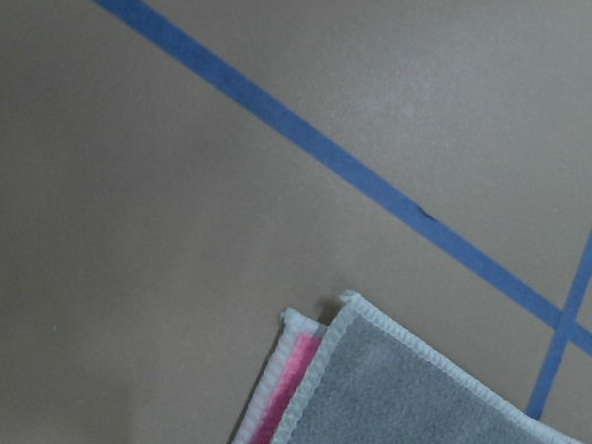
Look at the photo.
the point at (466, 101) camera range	24 cm
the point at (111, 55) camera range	18 cm
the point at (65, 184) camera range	17 cm
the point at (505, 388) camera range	23 cm
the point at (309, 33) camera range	21 cm
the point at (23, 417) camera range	16 cm
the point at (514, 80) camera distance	25 cm
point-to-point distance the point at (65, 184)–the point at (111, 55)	5 cm
